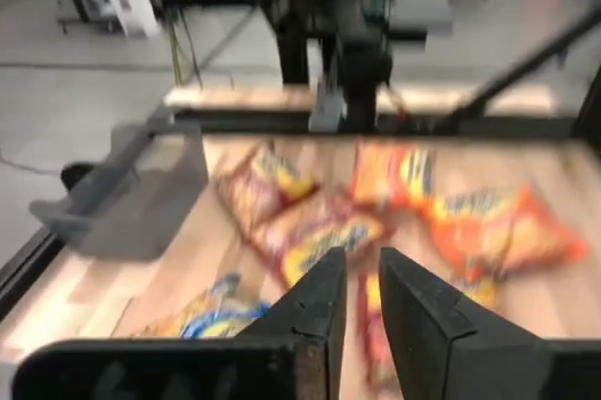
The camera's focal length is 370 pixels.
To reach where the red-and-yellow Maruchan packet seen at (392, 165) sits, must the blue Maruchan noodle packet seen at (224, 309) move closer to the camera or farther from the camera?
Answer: Farther.
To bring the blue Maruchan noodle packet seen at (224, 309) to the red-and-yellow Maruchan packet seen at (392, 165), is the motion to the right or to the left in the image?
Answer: Right.
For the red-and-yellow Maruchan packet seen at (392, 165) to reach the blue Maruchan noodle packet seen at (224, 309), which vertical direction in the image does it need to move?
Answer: Down.
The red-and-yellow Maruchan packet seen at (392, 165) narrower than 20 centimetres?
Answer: Yes.
